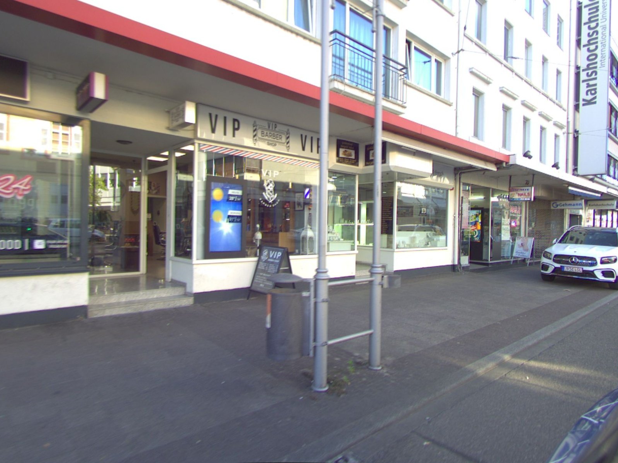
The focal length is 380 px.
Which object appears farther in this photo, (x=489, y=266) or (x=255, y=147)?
(x=489, y=266)

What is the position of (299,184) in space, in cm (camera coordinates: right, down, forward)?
(-23, -107, 903)

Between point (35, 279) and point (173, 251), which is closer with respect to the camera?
point (35, 279)

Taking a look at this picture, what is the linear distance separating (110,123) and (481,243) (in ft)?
45.9

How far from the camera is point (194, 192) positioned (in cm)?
642

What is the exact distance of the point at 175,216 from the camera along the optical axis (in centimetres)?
717

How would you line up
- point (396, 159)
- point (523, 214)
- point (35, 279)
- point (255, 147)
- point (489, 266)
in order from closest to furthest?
point (35, 279) < point (255, 147) < point (396, 159) < point (489, 266) < point (523, 214)

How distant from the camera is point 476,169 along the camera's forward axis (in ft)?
41.7

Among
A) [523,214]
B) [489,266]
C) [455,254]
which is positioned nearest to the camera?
[455,254]

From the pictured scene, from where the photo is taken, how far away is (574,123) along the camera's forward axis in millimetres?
22693

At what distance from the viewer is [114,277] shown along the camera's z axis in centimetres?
746

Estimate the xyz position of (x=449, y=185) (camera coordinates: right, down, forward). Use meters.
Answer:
(4.44, -1.42, 12.43)

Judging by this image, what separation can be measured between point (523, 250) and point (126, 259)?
50.3ft

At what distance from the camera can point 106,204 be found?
12549 millimetres

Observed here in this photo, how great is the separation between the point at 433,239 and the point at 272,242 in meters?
6.01

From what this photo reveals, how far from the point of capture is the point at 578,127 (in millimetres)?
23163

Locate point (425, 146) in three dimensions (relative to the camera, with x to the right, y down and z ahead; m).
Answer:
(2.66, -1.87, 8.94)

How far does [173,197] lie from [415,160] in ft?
18.3

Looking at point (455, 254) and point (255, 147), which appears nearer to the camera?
point (255, 147)

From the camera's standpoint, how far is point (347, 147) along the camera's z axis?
8.85 m

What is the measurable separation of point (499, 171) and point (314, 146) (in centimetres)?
887

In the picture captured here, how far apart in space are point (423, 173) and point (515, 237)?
1159 cm

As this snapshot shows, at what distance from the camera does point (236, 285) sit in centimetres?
714
